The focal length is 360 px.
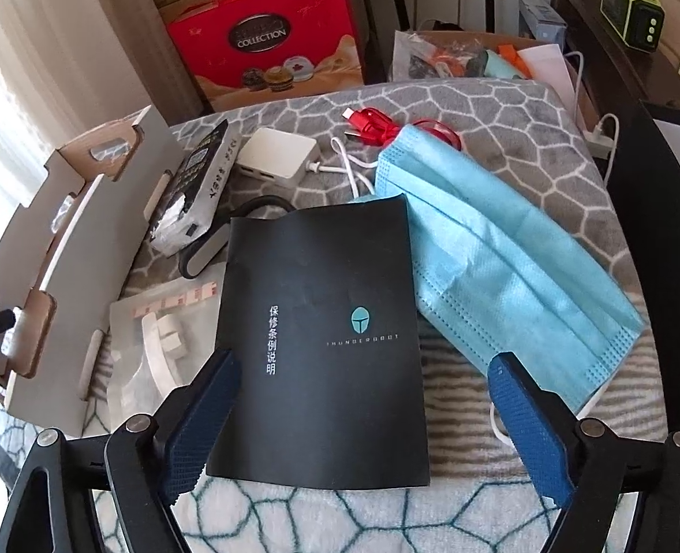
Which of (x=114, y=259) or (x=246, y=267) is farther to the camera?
(x=114, y=259)

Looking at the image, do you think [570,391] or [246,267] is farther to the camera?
[246,267]

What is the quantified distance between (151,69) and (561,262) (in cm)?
80.4

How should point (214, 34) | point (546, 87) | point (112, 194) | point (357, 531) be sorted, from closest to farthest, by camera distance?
point (357, 531), point (112, 194), point (546, 87), point (214, 34)

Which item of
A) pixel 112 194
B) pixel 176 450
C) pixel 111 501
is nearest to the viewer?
pixel 176 450

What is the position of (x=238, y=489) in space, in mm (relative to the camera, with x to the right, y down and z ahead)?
(-50, 103, 145)

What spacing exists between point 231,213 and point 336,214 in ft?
0.278

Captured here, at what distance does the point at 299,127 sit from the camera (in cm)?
27.1

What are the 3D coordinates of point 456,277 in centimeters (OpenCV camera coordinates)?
(4.8, 0.1, 14.2)

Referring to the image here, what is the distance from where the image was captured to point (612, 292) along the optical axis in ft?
0.433

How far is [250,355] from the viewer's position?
0.169 meters

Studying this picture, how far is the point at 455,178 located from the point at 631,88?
1.222 ft

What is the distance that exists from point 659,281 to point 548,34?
70.1 cm

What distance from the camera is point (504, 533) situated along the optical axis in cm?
10.9

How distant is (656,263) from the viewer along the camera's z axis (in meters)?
0.170

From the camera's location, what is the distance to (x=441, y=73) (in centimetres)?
53.5

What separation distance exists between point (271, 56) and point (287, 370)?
59.5 cm

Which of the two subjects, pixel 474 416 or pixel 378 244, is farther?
pixel 378 244

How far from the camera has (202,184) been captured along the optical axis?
200mm

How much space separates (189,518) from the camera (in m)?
0.139

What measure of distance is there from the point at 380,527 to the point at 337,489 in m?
0.026

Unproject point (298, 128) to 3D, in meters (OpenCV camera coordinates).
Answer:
(-0.035, -0.119, 0.270)

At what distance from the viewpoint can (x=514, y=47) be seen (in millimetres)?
535
